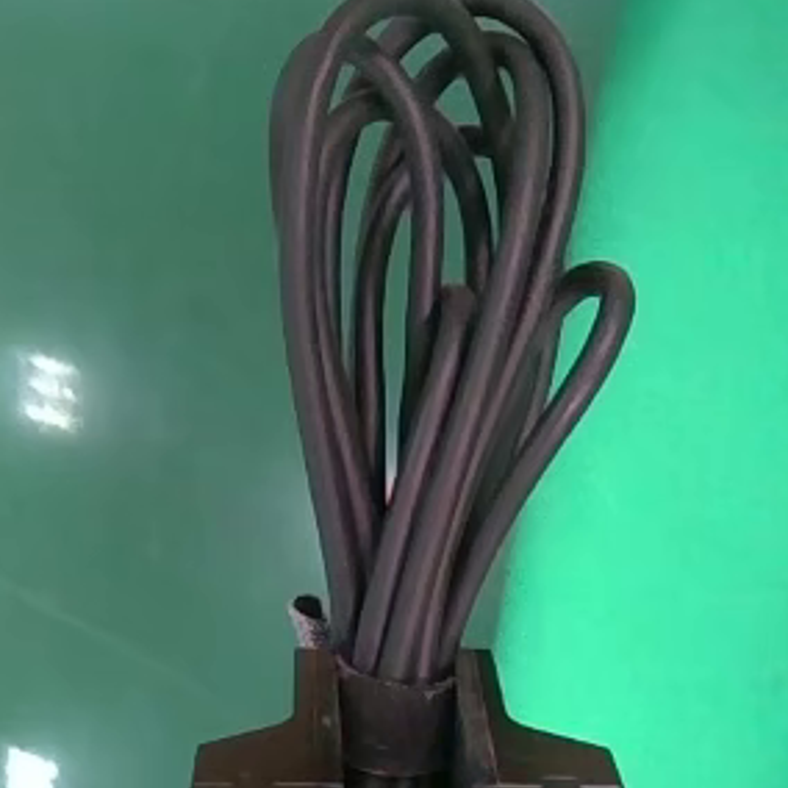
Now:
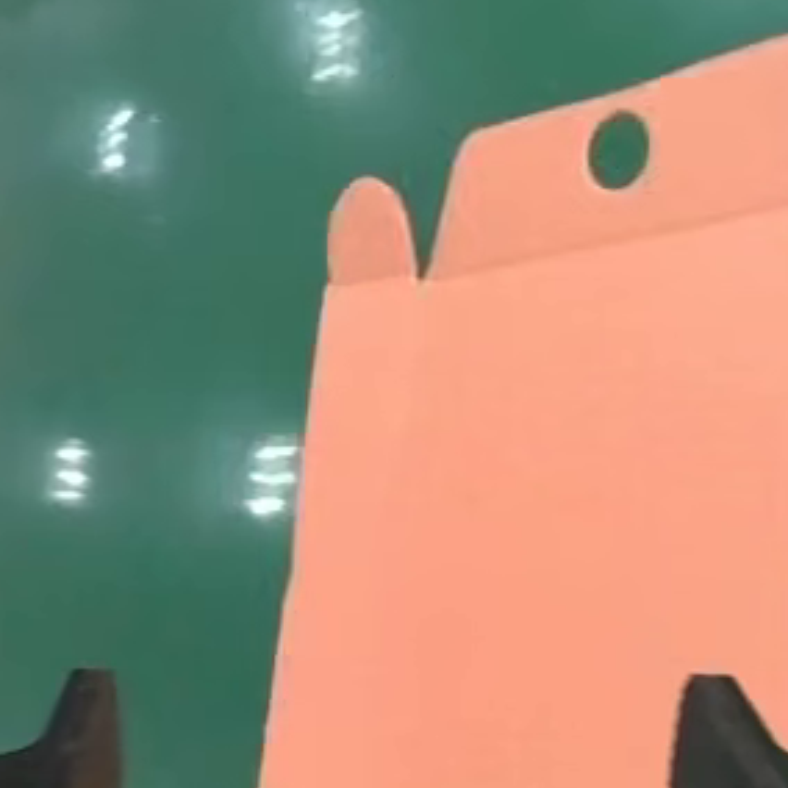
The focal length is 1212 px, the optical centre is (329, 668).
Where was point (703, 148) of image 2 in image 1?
out of view
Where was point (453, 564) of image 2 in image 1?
out of view
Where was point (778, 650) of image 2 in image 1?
out of view
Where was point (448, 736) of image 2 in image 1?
out of view
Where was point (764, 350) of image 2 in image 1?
out of view
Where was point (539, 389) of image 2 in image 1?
out of view
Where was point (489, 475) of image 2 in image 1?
out of view
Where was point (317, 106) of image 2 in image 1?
out of view
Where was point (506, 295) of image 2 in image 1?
out of view
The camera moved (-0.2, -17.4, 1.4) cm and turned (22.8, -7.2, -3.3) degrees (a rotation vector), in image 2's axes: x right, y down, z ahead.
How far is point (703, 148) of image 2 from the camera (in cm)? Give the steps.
Same point in image 1: out of view, so can't triangulate
Estimated depth ≈ 40.6 cm
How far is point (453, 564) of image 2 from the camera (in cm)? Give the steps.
Same point in image 1: out of view, so can't triangulate
Estimated depth ≈ 45.4 cm
